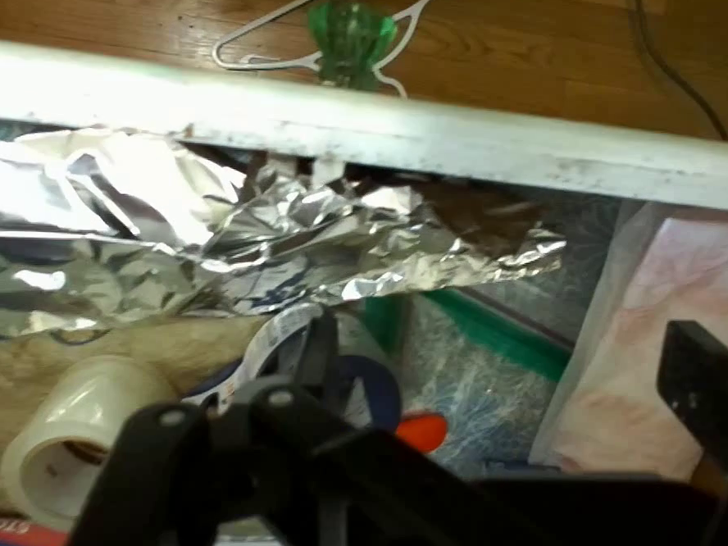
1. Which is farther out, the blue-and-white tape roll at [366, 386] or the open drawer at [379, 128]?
The blue-and-white tape roll, I'd say.
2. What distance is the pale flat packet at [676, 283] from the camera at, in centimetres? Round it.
Roughly 24 cm from the viewpoint.
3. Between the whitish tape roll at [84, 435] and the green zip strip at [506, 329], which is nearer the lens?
It looks like the whitish tape roll is nearer.
